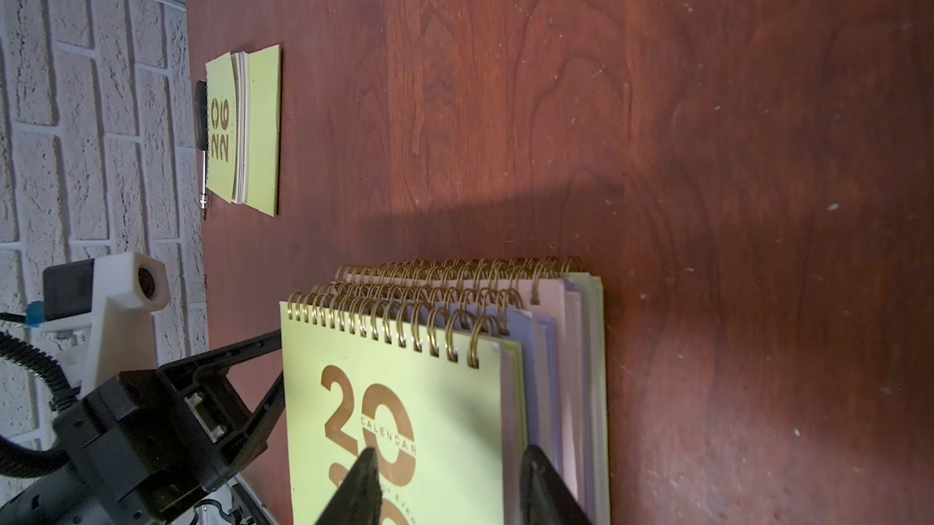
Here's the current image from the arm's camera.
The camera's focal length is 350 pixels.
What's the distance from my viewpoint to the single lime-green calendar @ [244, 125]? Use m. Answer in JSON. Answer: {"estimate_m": 0.384}
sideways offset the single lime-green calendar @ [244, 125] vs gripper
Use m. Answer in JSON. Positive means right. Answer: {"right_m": -0.233}
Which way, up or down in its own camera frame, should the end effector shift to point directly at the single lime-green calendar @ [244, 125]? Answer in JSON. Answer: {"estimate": "up"}
